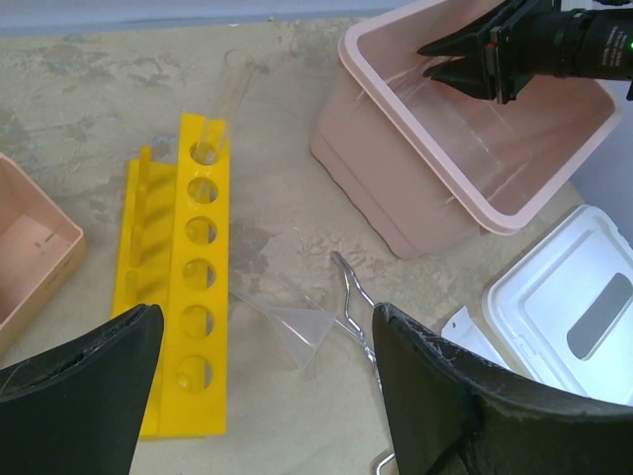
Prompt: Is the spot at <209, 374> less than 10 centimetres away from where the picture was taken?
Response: No

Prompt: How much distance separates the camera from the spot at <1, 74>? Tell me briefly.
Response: The camera depth at the spot at <1, 74> is 36.8 centimetres.

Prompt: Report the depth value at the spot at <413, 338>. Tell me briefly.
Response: The camera depth at the spot at <413, 338> is 10.8 centimetres.

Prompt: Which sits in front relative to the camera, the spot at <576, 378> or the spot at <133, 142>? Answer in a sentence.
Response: Of the two, the spot at <576, 378> and the spot at <133, 142>, the one nearest the camera is the spot at <133, 142>.

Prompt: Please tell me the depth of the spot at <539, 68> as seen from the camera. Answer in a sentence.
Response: The camera is separated from the spot at <539, 68> by 41.7 centimetres.

